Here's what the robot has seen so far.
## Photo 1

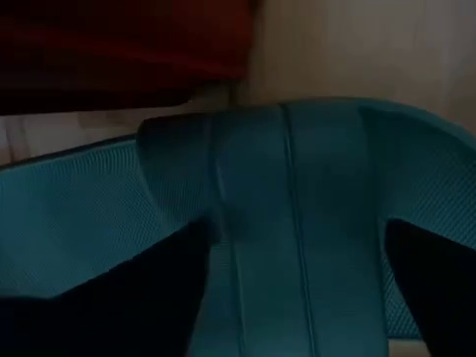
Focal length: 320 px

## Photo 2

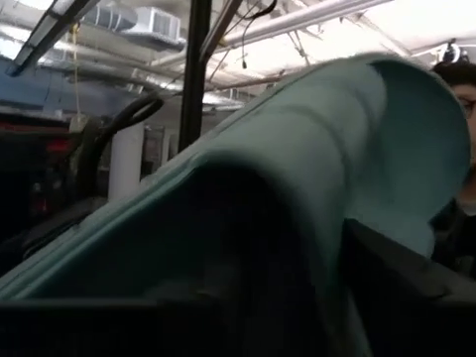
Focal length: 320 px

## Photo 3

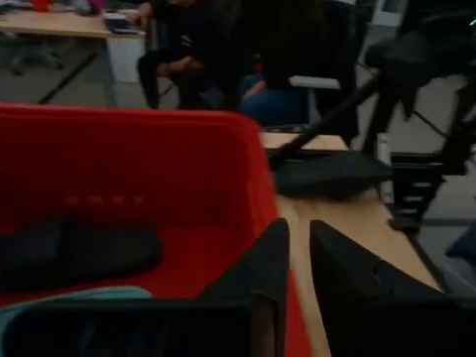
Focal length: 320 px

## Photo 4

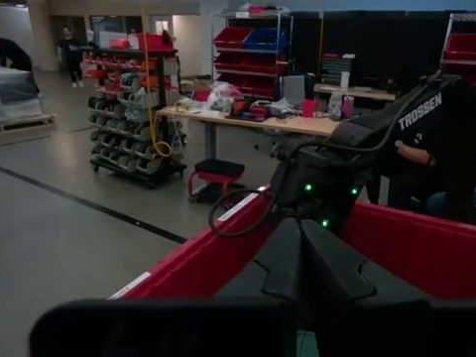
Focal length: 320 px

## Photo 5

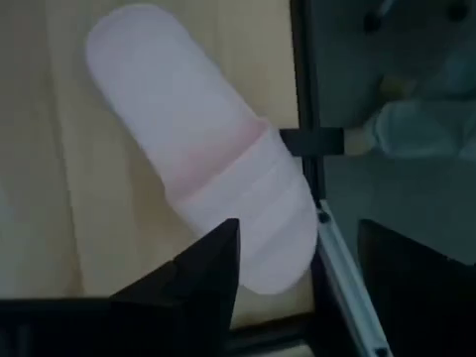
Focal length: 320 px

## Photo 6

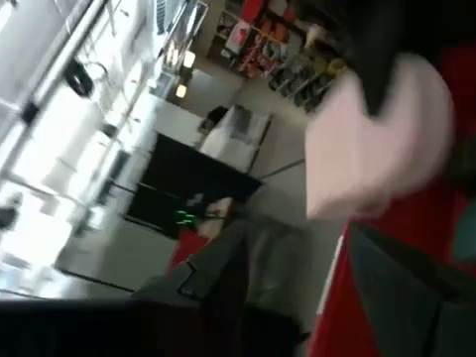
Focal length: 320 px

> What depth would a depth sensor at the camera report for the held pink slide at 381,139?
Around 16.7 cm.
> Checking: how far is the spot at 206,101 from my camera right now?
Around 562.2 cm.
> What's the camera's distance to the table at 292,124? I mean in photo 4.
Around 250.0 cm.
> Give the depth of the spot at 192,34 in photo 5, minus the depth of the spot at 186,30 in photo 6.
-519.2 cm.
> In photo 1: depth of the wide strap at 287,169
Around 11.1 cm.
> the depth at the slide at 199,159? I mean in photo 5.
Around 25.7 cm.
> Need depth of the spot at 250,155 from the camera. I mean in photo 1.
Around 11.2 cm.
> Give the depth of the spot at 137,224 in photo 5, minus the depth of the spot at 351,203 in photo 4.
-16.3 cm.
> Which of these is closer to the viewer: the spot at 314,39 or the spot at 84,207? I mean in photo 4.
The spot at 84,207.
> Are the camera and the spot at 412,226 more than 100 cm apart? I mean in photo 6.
No.
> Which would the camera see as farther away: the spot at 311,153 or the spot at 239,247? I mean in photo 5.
The spot at 311,153.
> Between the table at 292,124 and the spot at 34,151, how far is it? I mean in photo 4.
Around 335.6 cm.
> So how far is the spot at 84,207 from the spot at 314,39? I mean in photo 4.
Around 352.8 cm.
